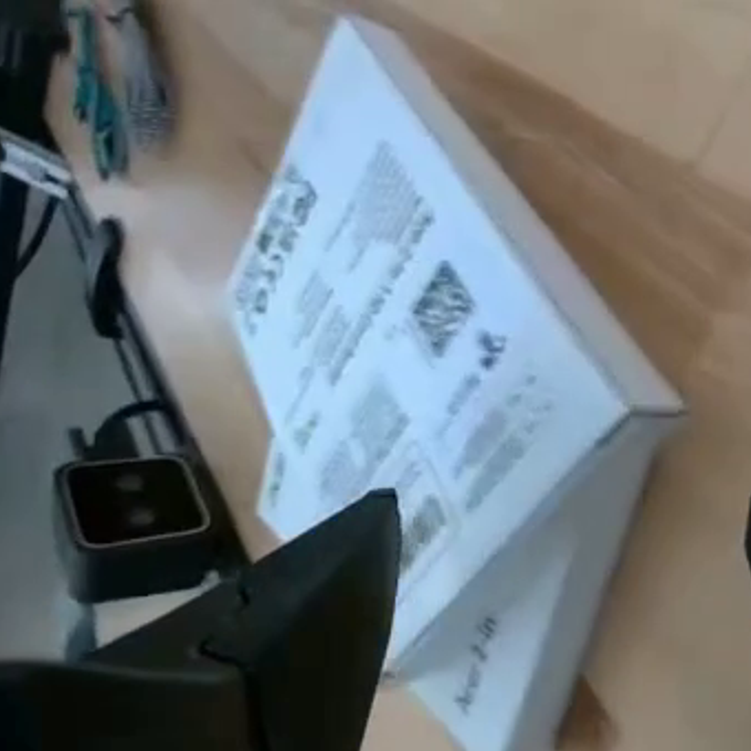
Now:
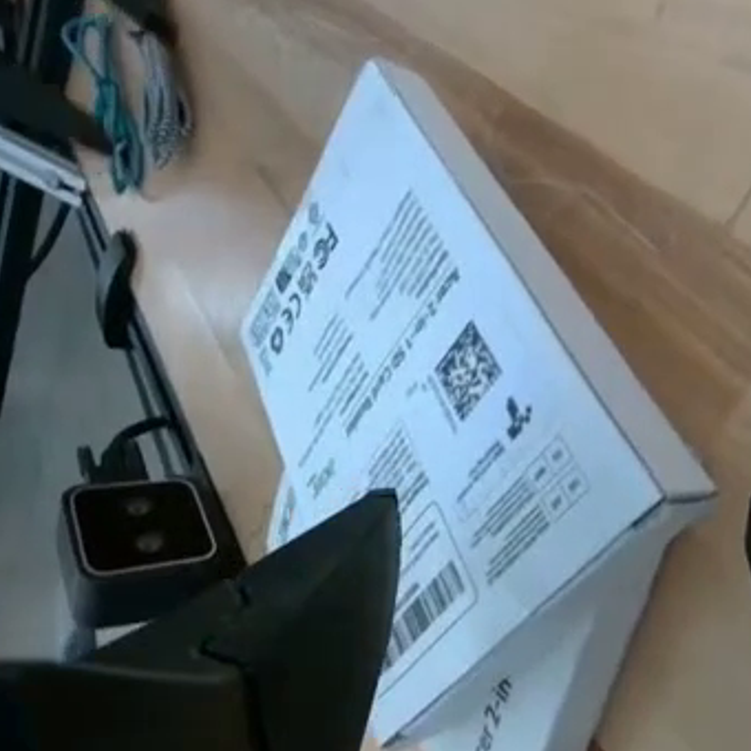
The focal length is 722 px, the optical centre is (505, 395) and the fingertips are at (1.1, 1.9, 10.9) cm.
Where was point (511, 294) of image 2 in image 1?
[482, 231]
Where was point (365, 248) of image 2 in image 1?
[343, 202]
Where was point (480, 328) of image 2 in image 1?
[454, 266]
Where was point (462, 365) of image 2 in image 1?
[438, 304]
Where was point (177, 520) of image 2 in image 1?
[170, 496]
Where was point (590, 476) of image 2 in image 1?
[562, 397]
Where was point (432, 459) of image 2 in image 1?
[412, 400]
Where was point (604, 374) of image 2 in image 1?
[571, 298]
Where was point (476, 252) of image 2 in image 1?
[448, 195]
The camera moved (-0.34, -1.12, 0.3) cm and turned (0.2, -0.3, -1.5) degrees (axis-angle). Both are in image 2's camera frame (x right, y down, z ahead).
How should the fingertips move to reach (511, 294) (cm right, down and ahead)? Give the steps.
Match in image 1: (482, 231)
Lens distortion: small
Corrected for the turn = (482, 231) rotated by (-0.2, 0.3, 1.5) degrees = (490, 233)
Shift in y = 233 - 294 = -61 px
Pixels from centre = 233 - 395 = -162 px
Depth = (focal length * move down - pixels from centre * move ahead) / shift = (722 * (-1.12) - (-162) * 0.3) / (-61) = (-808.64 - (-48.6)) / (-61) = -760.04 / (-61) = 12.5 cm
Right of the camera = (x - centre x) * depth / focal length = (511 - 505) * 12.5 / 722 = 0.1 cm
Down from the camera = (y - centre y) * depth / focal length = (294 - 395) * 12.5 / 722 = -1.7 cm
From the fingertips = (right, down, depth) - fingertips = (0.1, -1.7, 12.5) - (1.1, 1.9, 10.9) = (-1.0, -3.6, 1.6) cm
Would closing now pinch that exact spot? no
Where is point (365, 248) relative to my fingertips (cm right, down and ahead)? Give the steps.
Match in image 1: (343, 202)
Lens distortion: small
Corrected for the turn = (343, 202) rotated by (-0.2, 0.3, 1.5) degrees = (352, 201)
Shift in y = 201 - 248 = -47 px
Pixels from centre = 201 - 395 = -194 px
Depth = (focal length * move down - pixels from centre * move ahead) / shift = (722 * (-1.12) - (-194) * 0.3) / (-47) = (-808.64 - (-58.2)) / (-47) = -750.44 / (-47) = 16.0 cm
Right of the camera = (x - centre x) * depth / focal length = (365 - 505) * 16.0 / 722 = -3.1 cm
Down from the camera = (y - centre y) * depth / focal length = (248 - 395) * 16.0 / 722 = -3.3 cm
From the fingertips = (right, down, depth) - fingertips = (-3.1, -3.3, 16.0) - (1.1, 1.9, 10.9) = (-4.2, -5.2, 5.1) cm
Would closing now pinch that exact spot? no
